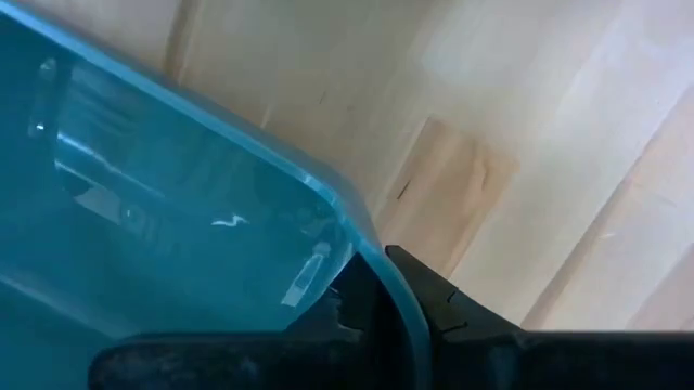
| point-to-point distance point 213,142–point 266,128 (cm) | 2 |
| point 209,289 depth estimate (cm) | 16 |
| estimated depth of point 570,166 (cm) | 15 |
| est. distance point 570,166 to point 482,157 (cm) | 4 |
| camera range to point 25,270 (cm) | 15 |
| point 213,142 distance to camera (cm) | 14 |
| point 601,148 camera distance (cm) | 15 |
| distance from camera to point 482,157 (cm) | 15 |
